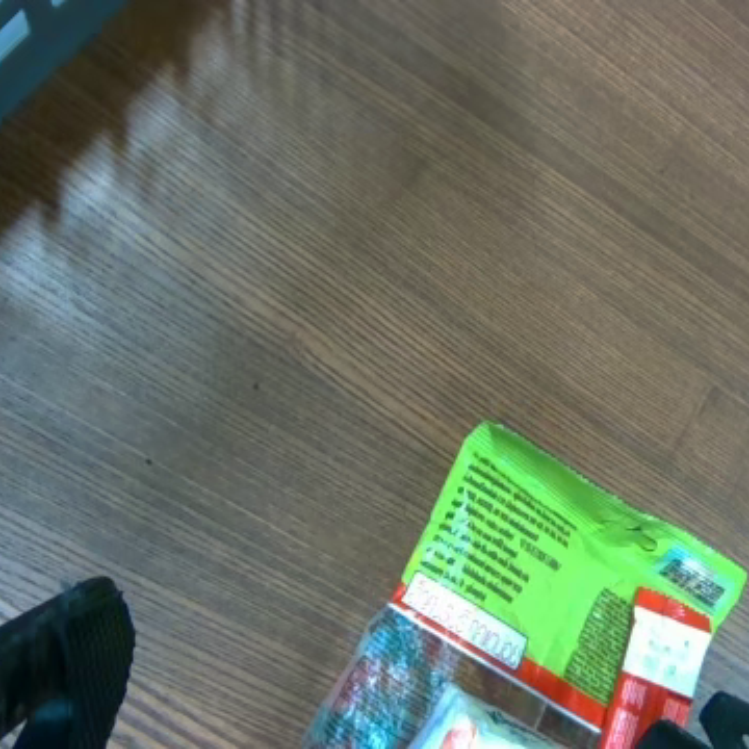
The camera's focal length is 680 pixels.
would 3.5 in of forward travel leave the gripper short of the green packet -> Yep.
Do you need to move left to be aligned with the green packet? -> Nope.
